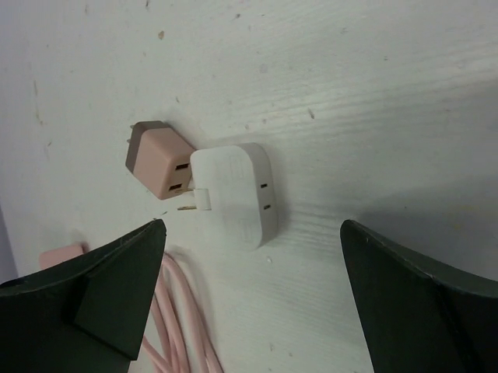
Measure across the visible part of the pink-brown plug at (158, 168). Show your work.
True span ≈ 5.2 cm
Edge pixels: (155, 195), (164, 123)
Span in pixels = √((164 − 155)² + (195 − 123)²) = 73 px
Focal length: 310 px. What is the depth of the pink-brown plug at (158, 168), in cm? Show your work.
Depth = focal length × true span ÷ span in pixels = 310 × 5.2 ÷ 73 = 22.1 cm
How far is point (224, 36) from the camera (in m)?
0.182
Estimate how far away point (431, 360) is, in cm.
7.5
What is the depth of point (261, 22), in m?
0.165
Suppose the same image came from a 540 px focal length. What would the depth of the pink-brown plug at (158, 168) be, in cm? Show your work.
Depth = focal length × true span ÷ span in pixels = 540 × 5.2 ÷ 73 = 38.5 cm
